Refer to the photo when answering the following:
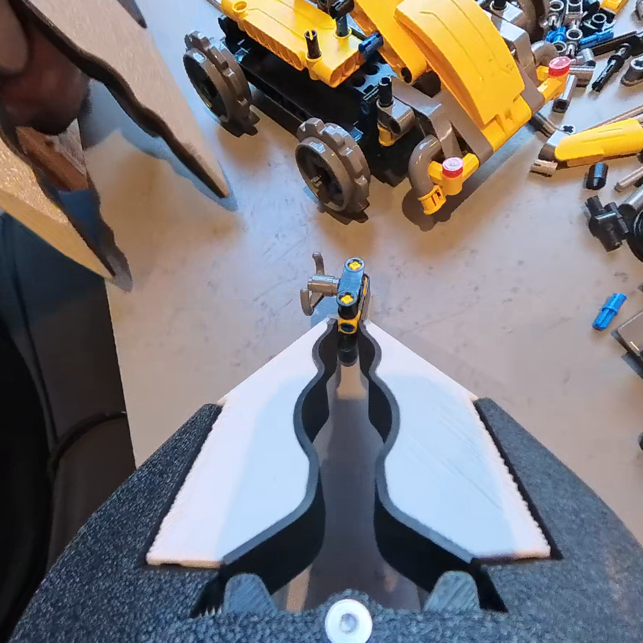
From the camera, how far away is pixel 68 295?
312mm

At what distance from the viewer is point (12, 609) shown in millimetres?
215

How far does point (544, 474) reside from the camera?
0.071 m

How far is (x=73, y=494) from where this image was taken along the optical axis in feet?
0.818

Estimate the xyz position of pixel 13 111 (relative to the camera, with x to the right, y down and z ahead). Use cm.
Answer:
(-13.7, -9.2, 20.9)

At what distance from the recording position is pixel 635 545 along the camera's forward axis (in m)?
0.058

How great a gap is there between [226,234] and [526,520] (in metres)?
0.175

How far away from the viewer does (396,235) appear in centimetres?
18.4

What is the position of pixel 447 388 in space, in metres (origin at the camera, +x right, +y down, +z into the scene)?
(0.033, 0.018, 0.098)

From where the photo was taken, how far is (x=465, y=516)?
6.4cm

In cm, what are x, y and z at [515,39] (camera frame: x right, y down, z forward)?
(7.7, -10.6, 16.3)

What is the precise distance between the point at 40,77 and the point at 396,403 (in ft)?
0.714

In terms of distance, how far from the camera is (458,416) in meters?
0.088

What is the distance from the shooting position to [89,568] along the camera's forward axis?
61 millimetres
